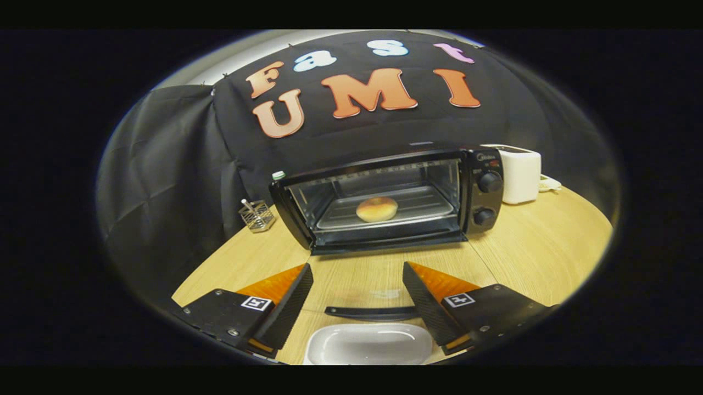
Is the surface at [411, 117] set back farther from the camera than the metal tray at pixel [423, 206]? Answer in JSON.
=> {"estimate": true}
what depth is the dark door handle at pixel [370, 313] at
Measure in cm. Answer in JSON.
=> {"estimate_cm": 19.4}
Could you work out the distance between the metal tray at pixel [423, 206] and the black toaster oven at pixel [483, 181]? Measure in cm. Answer in JSON.
=> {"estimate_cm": 13.3}
